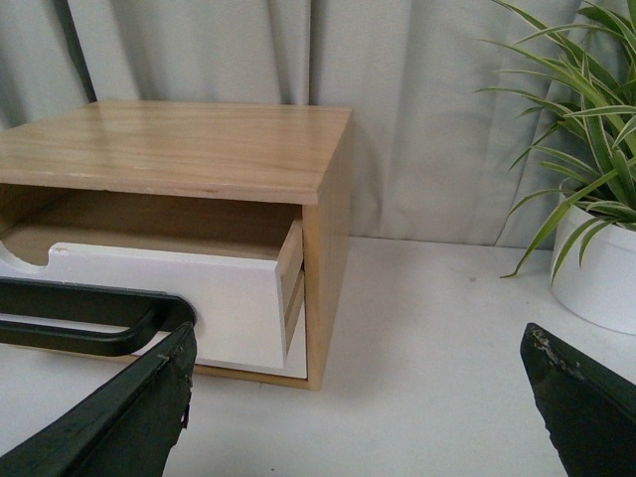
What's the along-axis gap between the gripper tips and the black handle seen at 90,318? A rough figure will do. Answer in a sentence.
Moving straight along its axis, the tool tip reaches the level of the black handle seen at 90,318 after 11 cm.
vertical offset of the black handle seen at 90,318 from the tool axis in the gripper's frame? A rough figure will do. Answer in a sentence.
In the gripper's frame, the vertical correction needed to align with the black handle seen at 90,318 is 10 cm down.
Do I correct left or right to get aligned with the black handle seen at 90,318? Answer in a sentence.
The black handle seen at 90,318 is positioned to the gripper's left.
